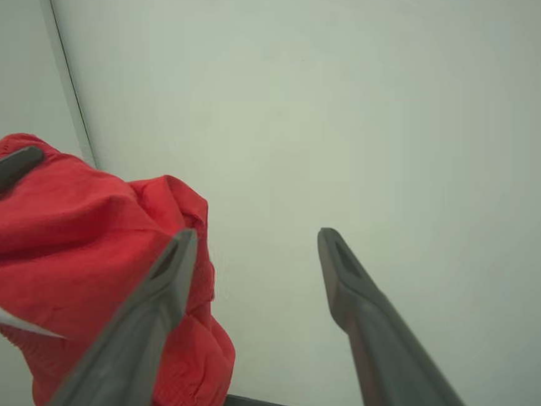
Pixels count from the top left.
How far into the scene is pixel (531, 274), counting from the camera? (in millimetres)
444

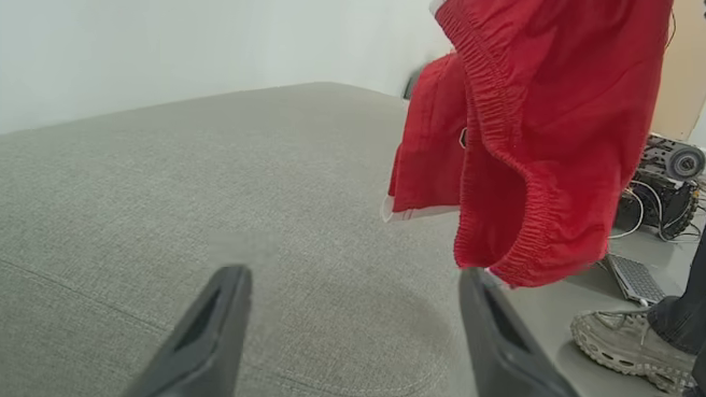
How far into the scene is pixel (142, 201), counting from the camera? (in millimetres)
422

